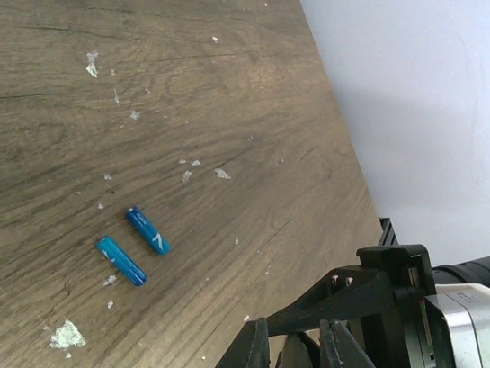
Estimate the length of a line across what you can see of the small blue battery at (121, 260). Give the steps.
Physical size ≈ 4.2 cm
Edges: (101, 240), (143, 282)
Size in pixels = √((143 - 101)² + (282 - 240)²) = 59 px
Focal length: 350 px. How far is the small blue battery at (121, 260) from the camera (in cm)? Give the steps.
Depth = focal length × physical size / size in pixels = 350 × 4.2 / 59 = 24.9 cm
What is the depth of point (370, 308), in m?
0.194
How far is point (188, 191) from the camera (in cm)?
32.4
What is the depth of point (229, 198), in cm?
37.0
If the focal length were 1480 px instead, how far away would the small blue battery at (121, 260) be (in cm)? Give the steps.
Depth = focal length × physical size / size in pixels = 1480 × 4.2 / 59 = 105.4 cm
